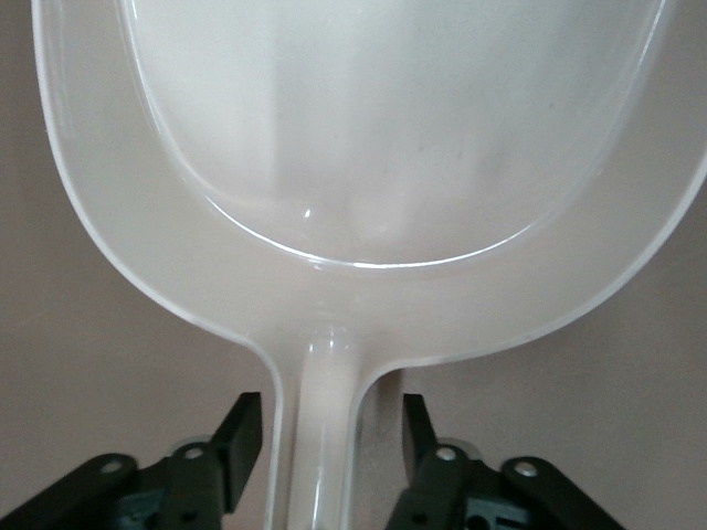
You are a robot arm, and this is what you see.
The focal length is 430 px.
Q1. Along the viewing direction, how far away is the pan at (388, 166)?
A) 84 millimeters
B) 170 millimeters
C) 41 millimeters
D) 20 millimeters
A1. B)

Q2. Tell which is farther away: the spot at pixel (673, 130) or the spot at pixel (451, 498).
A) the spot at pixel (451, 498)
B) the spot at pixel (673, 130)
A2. B)

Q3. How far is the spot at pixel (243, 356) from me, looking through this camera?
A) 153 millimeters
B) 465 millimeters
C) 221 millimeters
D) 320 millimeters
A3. C)

